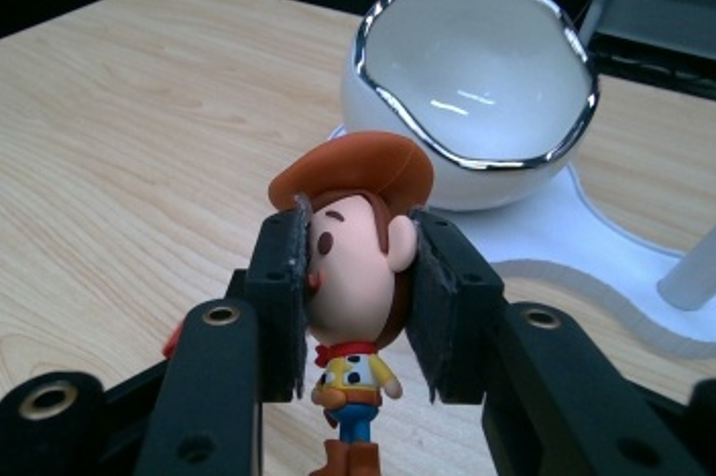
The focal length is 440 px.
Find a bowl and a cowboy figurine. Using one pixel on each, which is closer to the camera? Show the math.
Bowl: at (470, 78), depth ~ 28.4 cm
Cowboy figurine: at (363, 175), depth ~ 10.4 cm
Depths: 10.4 < 28.4
Closer: cowboy figurine
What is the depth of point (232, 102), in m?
0.382
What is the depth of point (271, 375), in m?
0.080
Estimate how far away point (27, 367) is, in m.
0.217
